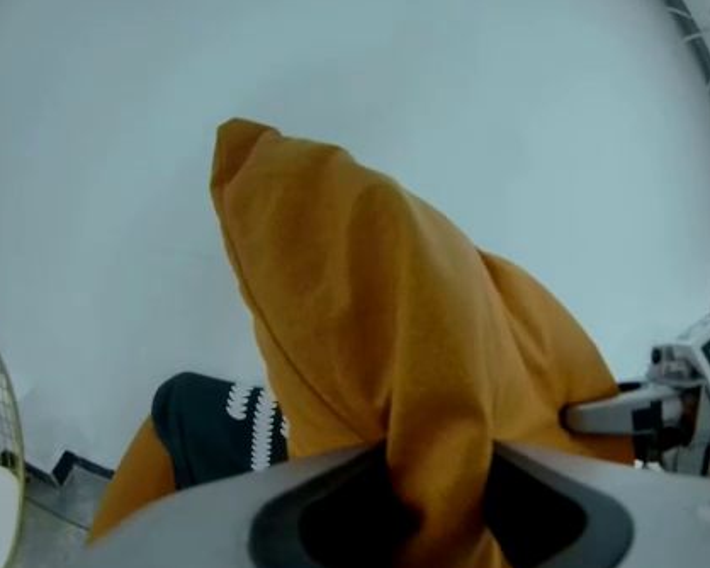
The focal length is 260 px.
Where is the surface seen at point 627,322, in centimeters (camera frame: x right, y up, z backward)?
(139.5, -15.7, -82.7)

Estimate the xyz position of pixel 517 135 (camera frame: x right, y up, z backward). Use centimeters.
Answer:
(40.8, 42.7, -56.0)

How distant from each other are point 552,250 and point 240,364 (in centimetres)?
101.0

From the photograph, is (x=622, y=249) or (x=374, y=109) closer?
(x=374, y=109)

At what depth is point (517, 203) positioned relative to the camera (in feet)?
2.027

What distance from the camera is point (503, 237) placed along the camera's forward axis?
64.5 cm

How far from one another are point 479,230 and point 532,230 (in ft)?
0.629

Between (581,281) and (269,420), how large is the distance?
3.855ft

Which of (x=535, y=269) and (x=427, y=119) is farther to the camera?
(x=535, y=269)

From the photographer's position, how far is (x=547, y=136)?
0.559m

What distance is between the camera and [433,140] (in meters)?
0.563

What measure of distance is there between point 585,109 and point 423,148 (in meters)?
0.591

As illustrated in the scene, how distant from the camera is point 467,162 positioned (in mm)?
581

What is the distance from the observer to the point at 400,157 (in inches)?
22.53

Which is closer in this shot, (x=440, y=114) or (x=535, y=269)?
(x=440, y=114)

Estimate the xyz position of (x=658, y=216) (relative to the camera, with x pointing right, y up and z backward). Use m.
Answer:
(1.378, 0.401, -0.659)

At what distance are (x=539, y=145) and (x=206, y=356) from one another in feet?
3.551

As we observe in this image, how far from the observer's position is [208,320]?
63.7 cm

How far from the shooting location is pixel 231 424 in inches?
25.38

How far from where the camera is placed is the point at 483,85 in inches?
20.49

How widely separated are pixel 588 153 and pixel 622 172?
0.752 ft
